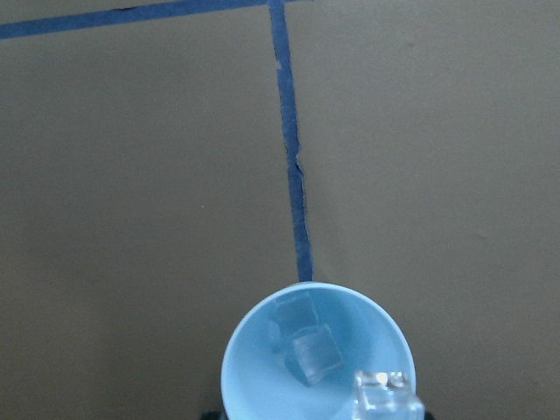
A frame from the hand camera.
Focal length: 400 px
From the camera, how far is the surface at (178, 24) in inches? Approximately 10 inches
What's the as-the-crow-flies distance from the surface at (406, 151) to the surface at (69, 380) in inches? Approximately 10 inches
Tell me if the surface at (513, 143) is beyond 20 inches from the camera. Answer yes or no. No
Give me the range from the camera to the surface at (72, 73). (Unit: inches) Approximately 10 inches
Depth of the surface at (31, 384) from the viewer in inches? Approximately 10 inches
Report the depth value at the surface at (406, 151). (Unit: inches) Approximately 10 inches
What's the distance between the surface at (513, 143) and the surface at (31, 384) in inches? Approximately 13 inches
How far does the surface at (447, 32) lie from the point of view of this shot in inches? Approximately 10 inches
